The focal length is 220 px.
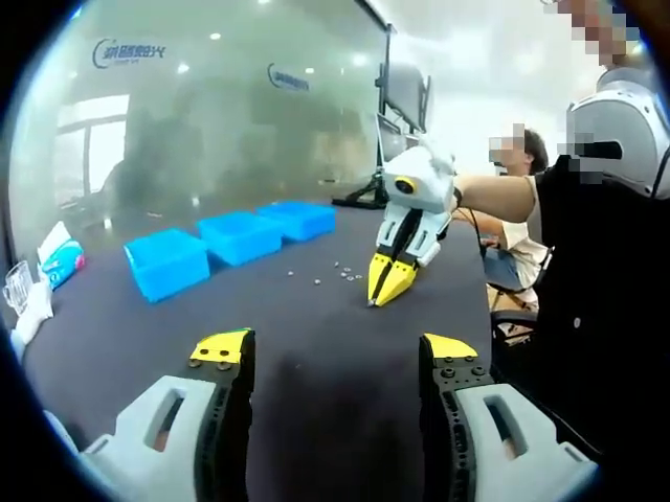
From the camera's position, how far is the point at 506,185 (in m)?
0.282

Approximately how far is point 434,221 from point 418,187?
47mm

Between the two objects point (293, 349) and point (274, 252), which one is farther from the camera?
point (274, 252)

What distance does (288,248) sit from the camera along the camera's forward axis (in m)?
0.416

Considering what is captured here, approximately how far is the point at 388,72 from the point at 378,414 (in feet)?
2.908

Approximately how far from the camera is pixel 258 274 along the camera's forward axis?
309mm

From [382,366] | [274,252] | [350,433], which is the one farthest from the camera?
[274,252]

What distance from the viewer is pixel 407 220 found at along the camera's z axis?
0.267 meters

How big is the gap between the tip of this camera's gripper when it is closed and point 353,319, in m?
0.107

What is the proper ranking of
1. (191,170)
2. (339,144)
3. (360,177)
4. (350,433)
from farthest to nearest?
1. (360,177)
2. (339,144)
3. (191,170)
4. (350,433)

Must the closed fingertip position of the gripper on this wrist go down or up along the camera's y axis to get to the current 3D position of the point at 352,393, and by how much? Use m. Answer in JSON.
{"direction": "down", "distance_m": 0.062}

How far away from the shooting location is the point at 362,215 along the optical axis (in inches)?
27.73

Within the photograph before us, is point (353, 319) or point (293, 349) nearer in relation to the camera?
point (293, 349)

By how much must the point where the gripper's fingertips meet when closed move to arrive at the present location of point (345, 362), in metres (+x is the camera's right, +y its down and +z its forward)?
(0.006, 0.050, 0.045)

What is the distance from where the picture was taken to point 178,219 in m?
0.494

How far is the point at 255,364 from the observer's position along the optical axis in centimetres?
15.6

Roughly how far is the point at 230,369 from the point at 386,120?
1.078 m

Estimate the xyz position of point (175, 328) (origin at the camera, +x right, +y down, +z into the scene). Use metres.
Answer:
(-0.177, 0.092, 0.174)

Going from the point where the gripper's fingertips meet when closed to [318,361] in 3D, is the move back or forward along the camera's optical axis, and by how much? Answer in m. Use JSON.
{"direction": "forward", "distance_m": 0.044}

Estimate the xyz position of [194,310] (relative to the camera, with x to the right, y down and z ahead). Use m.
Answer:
(-0.174, 0.079, 0.212)

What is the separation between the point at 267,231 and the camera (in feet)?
1.195

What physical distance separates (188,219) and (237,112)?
365mm

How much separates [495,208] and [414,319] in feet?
0.747

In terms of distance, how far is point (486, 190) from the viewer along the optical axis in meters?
0.282

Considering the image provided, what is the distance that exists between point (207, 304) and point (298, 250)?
210 millimetres

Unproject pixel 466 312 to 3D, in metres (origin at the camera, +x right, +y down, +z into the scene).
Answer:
(0.153, 0.085, 0.232)

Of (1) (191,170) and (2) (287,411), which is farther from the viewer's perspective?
(1) (191,170)
